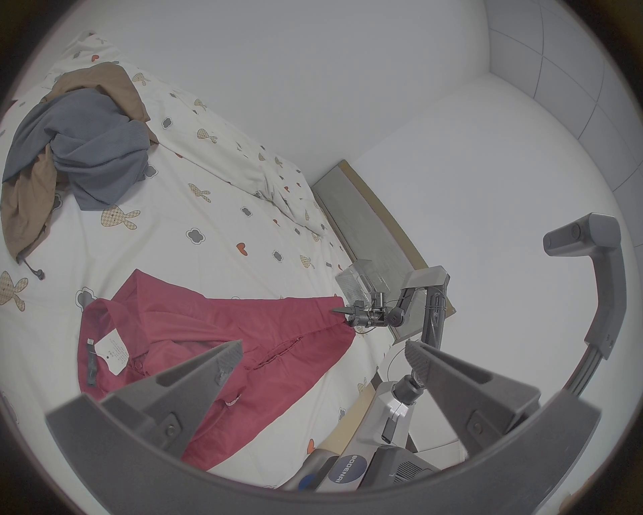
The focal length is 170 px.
1. What's the camera depth reading for point (262, 210)? Answer in inches. Format: JSON
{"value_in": 25.9}
2. Work out how far point (349, 336) is from the camera's viewpoint. Answer in inches. Format: JSON
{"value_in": 22.5}
3. How far off is point (394, 135) from whoever took this picture? Answer in inches. Format: JSON
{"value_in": 53.0}
